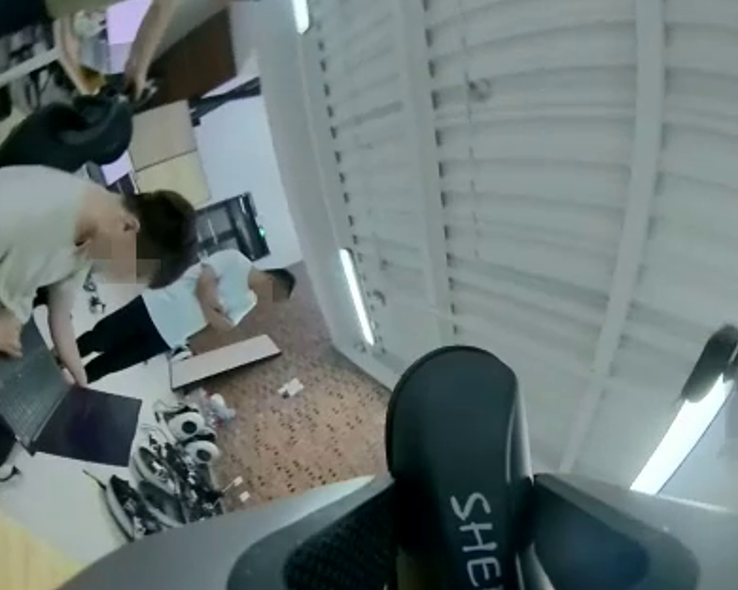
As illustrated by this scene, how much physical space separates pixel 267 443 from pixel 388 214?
2989 millimetres

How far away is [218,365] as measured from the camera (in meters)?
4.540

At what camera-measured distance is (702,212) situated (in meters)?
0.775

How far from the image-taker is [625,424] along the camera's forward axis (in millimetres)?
1436

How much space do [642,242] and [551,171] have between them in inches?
27.02

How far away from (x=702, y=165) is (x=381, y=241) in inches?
112.59

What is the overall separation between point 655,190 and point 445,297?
1899mm

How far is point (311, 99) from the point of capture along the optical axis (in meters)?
3.064

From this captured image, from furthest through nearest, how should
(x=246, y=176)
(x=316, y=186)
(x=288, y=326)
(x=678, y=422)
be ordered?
(x=246, y=176) → (x=288, y=326) → (x=316, y=186) → (x=678, y=422)

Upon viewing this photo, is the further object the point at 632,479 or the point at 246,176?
the point at 246,176

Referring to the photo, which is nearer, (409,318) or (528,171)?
(528,171)

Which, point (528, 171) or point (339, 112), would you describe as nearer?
point (528, 171)

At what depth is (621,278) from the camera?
1216mm

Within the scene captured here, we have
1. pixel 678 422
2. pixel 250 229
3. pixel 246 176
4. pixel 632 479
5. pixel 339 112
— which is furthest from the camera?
pixel 250 229

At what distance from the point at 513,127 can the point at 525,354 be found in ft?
5.722

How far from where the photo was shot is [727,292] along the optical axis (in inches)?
28.59

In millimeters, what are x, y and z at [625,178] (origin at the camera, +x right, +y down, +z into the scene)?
(1275, -686, 1076)

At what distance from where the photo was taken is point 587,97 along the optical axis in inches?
43.06

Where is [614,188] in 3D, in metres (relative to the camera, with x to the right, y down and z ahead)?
(1.256, -0.645, 1.146)

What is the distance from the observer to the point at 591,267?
4.610 feet

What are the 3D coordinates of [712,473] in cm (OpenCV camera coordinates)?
(237.8, 126.7, 81.7)

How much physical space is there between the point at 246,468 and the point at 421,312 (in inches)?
106.85

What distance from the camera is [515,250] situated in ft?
6.085
